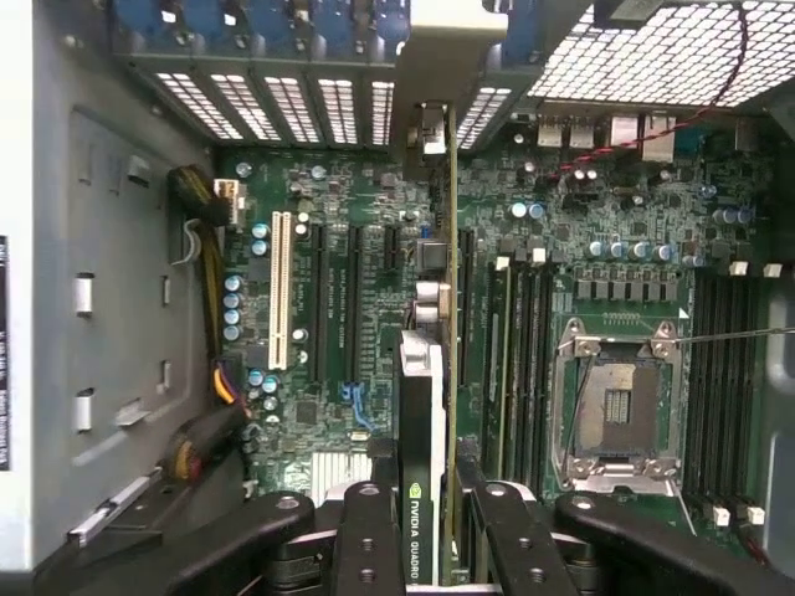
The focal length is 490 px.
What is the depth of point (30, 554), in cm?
13.7
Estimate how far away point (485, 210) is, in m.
0.28
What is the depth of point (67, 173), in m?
0.15
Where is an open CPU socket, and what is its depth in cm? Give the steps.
Pixel: (621, 404)
Edge pixels: (613, 490), (617, 335)
Size in pixels = √((617 - 613)² + (490 - 335)²) = 155 px
Real size ≈ 9.0 cm
Distance from the camera = focal length × real size / size in pixels = 490 × 9.0 / 155 = 28.5 cm
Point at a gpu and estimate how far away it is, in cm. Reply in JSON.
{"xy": [422, 428], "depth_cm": 13.1}
